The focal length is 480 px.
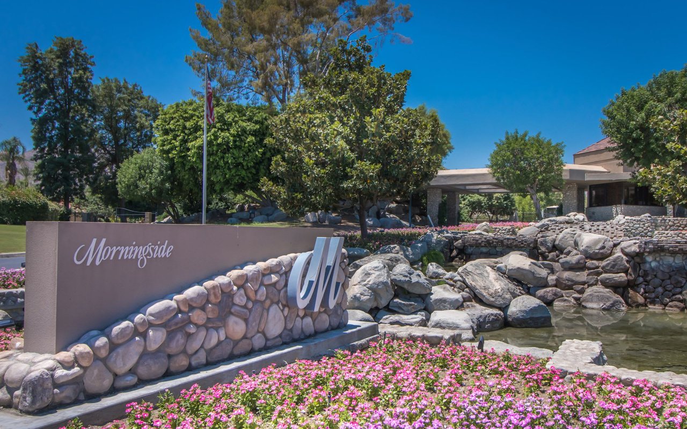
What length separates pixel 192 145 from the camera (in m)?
31.2

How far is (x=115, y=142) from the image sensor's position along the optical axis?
45.1m

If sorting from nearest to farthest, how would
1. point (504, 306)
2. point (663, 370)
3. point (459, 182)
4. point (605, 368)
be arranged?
1. point (605, 368)
2. point (663, 370)
3. point (504, 306)
4. point (459, 182)

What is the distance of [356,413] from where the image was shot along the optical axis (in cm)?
463

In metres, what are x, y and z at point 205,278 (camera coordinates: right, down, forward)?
(-1.73, 0.81, 6.09)

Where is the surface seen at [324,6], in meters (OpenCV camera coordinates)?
(-1.29, -14.54, 33.81)

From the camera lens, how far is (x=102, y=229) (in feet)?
16.3

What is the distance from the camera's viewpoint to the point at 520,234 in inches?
963

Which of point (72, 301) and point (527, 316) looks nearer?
point (72, 301)

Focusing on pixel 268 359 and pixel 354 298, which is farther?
pixel 354 298

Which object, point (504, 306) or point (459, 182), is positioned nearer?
point (504, 306)

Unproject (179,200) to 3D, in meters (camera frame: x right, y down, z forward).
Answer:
(-12.59, -1.09, 37.22)

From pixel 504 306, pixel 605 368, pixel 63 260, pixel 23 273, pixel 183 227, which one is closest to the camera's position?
pixel 63 260

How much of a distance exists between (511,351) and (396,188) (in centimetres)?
1145

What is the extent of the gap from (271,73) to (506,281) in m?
24.0

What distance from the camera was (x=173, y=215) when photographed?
38.0m

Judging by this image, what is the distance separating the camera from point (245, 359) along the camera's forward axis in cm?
615

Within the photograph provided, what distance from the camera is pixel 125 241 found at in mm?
5215

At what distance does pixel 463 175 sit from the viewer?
32969mm

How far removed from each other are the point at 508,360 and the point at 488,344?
157cm

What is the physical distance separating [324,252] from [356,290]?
11.6ft

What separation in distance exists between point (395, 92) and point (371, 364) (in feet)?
51.0

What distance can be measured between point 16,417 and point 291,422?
2353 mm
